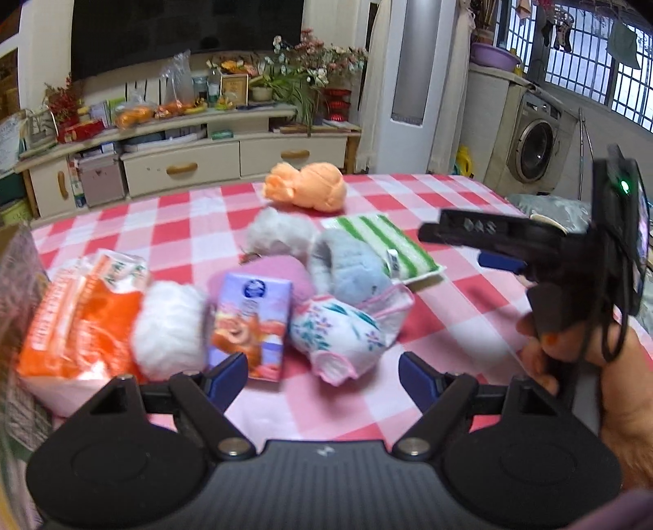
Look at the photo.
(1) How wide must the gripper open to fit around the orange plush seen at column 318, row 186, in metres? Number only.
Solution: 0.056
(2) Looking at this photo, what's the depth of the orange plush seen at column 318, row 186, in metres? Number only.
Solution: 0.359
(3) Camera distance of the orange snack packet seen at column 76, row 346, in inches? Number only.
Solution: 5.4
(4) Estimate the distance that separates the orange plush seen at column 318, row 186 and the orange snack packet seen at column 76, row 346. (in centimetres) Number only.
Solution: 30.8
